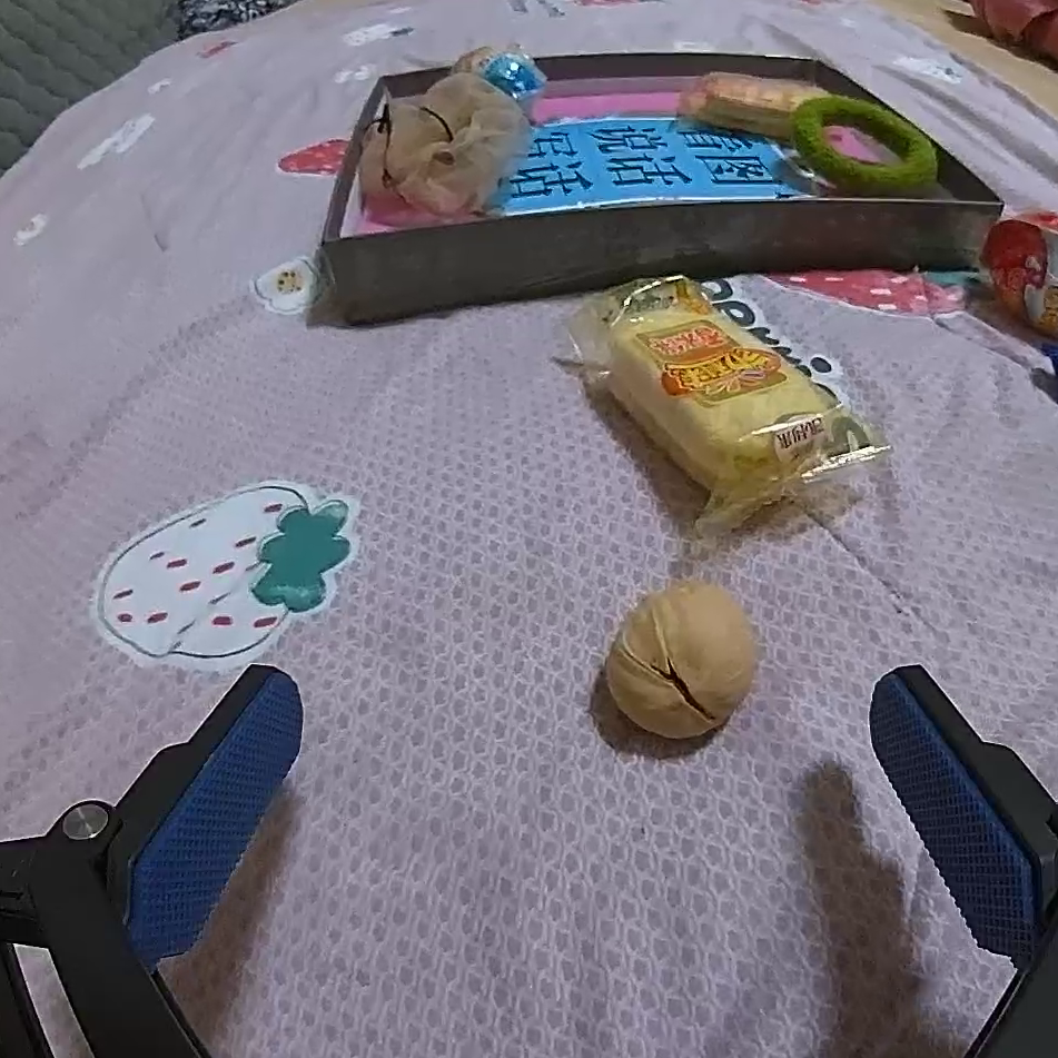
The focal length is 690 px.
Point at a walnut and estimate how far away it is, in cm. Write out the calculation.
Location: (682, 674)
Endpoints: (626, 719), (740, 605)
Size in pixels = √((740 − 626)² + (719 − 605)²) = 161 px
Physical size ≈ 3.3 cm
Depth = focal length × physical size / size in pixels = 690 × 3.3 / 161 = 14.1 cm
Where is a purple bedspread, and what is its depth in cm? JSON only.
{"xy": [48, 402], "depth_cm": 21.0}
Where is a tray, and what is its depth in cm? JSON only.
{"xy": [660, 246], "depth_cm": 26.0}
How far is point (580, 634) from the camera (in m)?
0.155
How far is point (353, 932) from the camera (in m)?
0.106
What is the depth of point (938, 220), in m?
0.265
